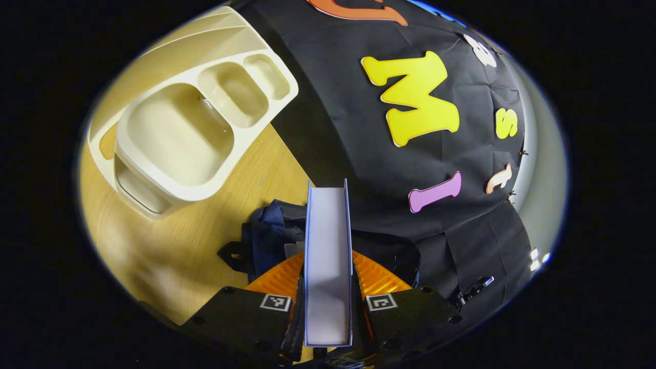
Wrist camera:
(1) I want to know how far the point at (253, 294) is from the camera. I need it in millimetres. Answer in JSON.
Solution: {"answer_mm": 62}
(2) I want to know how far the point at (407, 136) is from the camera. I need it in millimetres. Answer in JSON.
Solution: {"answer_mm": 457}
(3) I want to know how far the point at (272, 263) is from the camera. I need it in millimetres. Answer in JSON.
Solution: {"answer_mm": 238}
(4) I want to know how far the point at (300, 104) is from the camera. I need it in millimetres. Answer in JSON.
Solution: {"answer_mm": 396}
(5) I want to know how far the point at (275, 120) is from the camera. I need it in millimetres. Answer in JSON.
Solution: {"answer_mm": 441}
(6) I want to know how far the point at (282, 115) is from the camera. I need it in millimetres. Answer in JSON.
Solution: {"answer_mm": 425}
